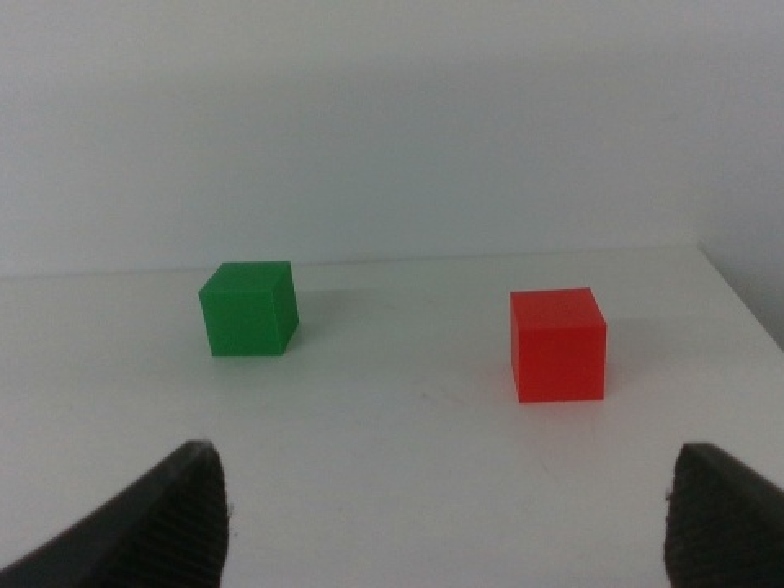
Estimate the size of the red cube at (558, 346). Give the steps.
Physical size ≈ 6.6 cm
Opposite edges: (556, 291), (560, 401)
Apparent size = √((560 − 556)² + (401 − 291)²) = 110 px
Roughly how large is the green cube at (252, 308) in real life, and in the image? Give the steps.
Physical size ≈ 6.8 cm
Opposite edges: (203, 311), (296, 307)
Apparent size = √((296 − 203)² + (311 − 307)²) = 93 px
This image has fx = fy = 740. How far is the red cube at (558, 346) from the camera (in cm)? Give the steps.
Distance = focal length × physical size ÷ apparent size = 740 × 6.6 ÷ 110 = 44.4 cm
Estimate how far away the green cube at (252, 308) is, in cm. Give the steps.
Distance = focal length × physical size ÷ apparent size = 740 × 6.8 ÷ 93 = 54.1 cm
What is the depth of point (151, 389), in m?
0.494
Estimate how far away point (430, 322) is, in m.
0.555
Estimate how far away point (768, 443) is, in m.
0.396
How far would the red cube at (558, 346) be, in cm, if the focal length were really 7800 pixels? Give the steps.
Distance = focal length × physical size ÷ apparent size = 7800 × 6.6 ÷ 110 = 468.0 cm
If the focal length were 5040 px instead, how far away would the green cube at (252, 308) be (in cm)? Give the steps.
Distance = focal length × physical size ÷ apparent size = 5040 × 6.8 ÷ 93 = 368.5 cm
